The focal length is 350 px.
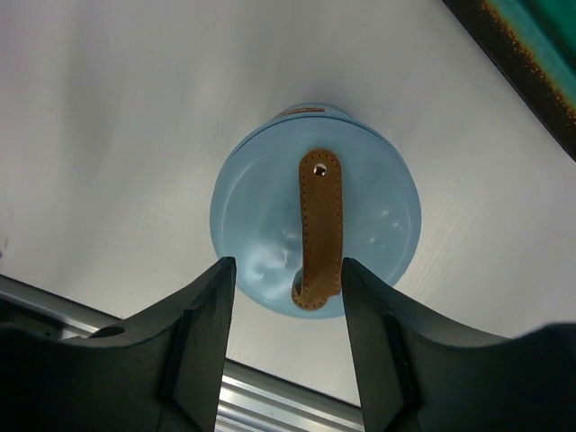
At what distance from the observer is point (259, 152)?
0.16 m

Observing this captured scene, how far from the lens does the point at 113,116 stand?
0.31 metres

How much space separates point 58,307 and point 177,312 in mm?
389

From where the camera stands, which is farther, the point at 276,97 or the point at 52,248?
the point at 52,248

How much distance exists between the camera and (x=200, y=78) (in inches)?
11.69

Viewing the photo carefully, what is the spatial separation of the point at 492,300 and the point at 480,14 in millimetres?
266

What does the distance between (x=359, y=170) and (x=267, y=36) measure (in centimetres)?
18.6

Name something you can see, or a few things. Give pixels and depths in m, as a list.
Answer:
- strap (320, 216): 0.152 m

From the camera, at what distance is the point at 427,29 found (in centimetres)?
27.6

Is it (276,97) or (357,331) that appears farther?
(276,97)

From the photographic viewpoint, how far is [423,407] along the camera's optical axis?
63 mm

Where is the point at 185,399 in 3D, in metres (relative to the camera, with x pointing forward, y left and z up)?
(0.080, 0.024, -0.041)

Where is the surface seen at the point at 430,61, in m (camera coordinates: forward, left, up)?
(0.284, -0.113, 0.129)

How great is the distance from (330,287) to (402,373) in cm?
9.0

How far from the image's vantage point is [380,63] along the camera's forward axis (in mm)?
286

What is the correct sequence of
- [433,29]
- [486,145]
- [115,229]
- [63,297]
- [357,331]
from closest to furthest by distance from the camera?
[357,331] → [433,29] → [486,145] → [115,229] → [63,297]

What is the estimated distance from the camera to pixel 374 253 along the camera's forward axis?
0.549ft

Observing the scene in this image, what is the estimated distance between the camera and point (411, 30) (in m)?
0.28
